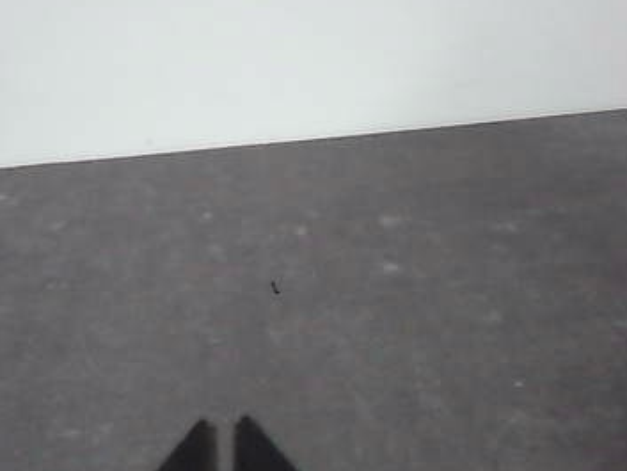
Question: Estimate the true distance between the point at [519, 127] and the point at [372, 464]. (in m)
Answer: approx. 0.482 m

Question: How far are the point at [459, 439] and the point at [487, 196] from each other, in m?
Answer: approx. 0.285 m

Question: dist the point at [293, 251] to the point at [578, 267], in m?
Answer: approx. 0.178 m

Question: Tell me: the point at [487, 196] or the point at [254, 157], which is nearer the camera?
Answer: the point at [487, 196]

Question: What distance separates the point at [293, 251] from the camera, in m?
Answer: approx. 0.550 m

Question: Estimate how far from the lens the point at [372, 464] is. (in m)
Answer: approx. 0.358 m

